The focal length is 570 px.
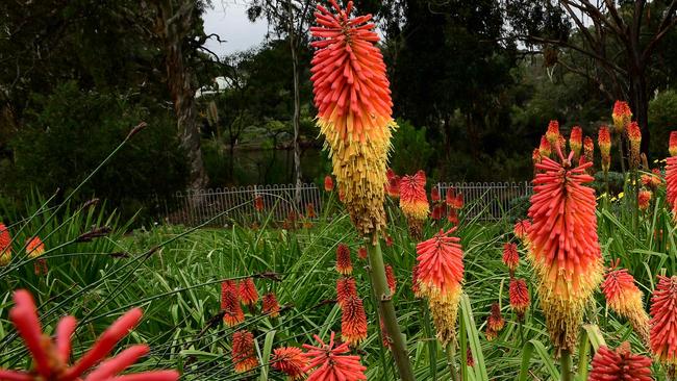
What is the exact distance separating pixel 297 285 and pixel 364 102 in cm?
313

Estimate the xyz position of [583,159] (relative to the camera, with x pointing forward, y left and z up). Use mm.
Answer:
(4570, -1977, 248)

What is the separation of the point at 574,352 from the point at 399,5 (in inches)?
835

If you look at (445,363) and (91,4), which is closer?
(445,363)

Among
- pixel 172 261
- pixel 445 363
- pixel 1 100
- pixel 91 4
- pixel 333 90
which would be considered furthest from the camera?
pixel 1 100

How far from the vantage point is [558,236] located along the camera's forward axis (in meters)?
1.41

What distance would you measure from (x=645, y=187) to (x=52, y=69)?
21312mm

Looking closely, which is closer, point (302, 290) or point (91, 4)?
point (302, 290)

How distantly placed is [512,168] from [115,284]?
56.6 ft

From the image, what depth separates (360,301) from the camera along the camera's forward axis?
87.0 inches

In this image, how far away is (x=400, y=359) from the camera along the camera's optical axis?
1.42 meters

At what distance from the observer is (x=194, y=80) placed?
2288 centimetres

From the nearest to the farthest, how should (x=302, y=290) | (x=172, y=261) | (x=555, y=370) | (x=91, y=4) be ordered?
(x=555, y=370) → (x=302, y=290) → (x=172, y=261) → (x=91, y=4)

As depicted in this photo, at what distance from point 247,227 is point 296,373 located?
14.1 ft

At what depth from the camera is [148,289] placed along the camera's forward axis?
14.4ft

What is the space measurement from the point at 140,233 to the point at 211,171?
14832 mm

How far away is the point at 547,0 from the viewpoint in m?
18.1

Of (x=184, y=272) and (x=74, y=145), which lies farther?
(x=74, y=145)

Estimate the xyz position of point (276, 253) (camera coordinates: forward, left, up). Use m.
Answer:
(5.21, 0.57, -0.58)

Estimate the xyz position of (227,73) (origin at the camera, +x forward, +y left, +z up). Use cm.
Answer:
(2214, 433, 458)

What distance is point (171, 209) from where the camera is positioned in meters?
14.8

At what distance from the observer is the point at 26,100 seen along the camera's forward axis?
21.4m

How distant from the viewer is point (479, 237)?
5871 mm
